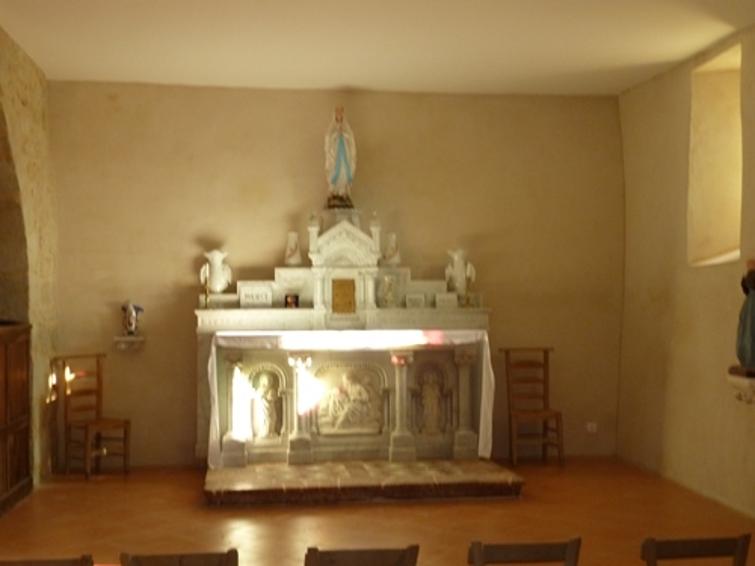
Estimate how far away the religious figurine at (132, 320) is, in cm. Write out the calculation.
Edges: (134, 303), (125, 335)
Real size ~ 26.9 cm
Apparent size = sqrt((134 - 125)**2 + (335 - 303)**2) = 33 px
Focal length ~ 1050 px
Distance = focal length * real size / apparent size = 1050 * 26.9 / 33 = 855.9 cm
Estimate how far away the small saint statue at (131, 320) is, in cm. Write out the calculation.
Edges: (133, 302), (126, 335)
Real size ~ 27.3 cm
Apparent size = sqrt((133 - 126)**2 + (335 - 302)**2) = 34 px
Distance = focal length * real size / apparent size = 1050 * 27.3 / 34 = 843.1 cm
